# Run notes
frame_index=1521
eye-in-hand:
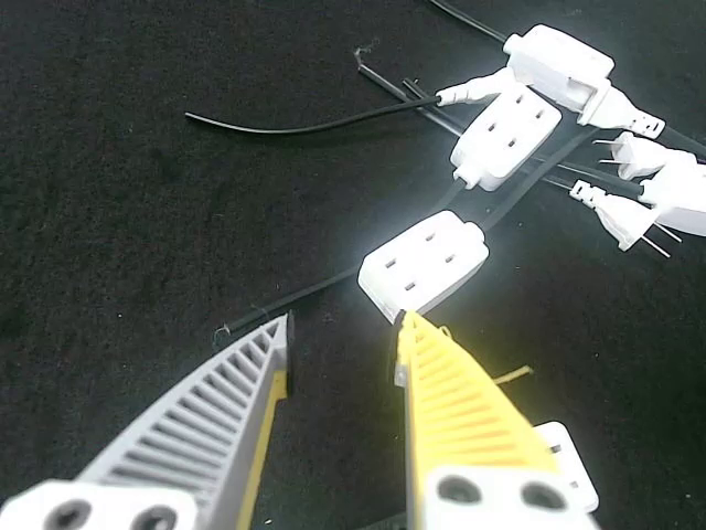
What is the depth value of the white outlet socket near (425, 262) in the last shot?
around 19.9 cm
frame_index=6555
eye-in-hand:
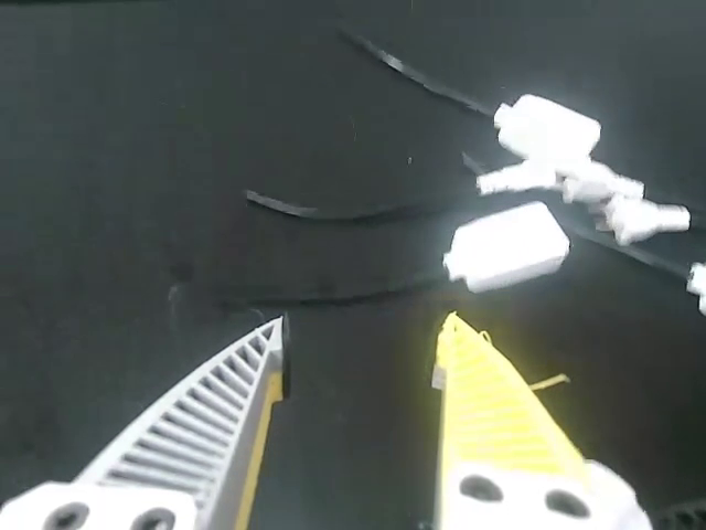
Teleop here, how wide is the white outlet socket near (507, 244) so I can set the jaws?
around 3.4 cm
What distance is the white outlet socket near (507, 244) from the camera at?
around 23.5 cm
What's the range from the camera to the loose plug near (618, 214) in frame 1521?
around 23.5 cm
